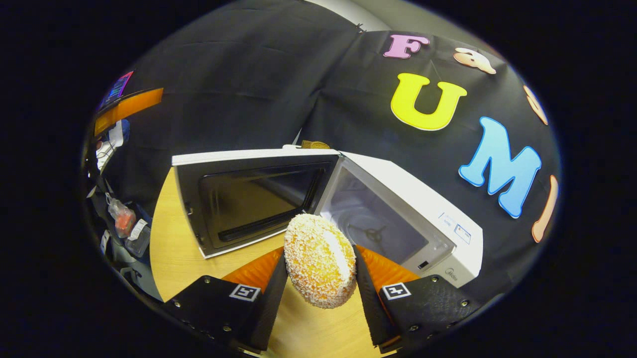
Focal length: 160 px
please estimate depth for the round sugar-coated bun at (318, 258)
~4.3 in.
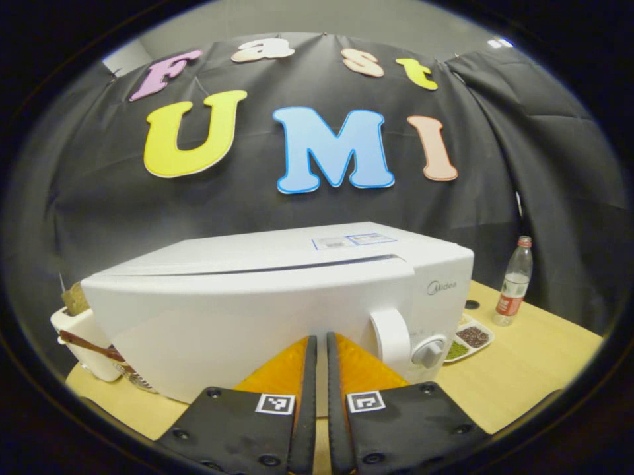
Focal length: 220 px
please estimate depth for the microwave door at (239, 330)
~5.5 in.
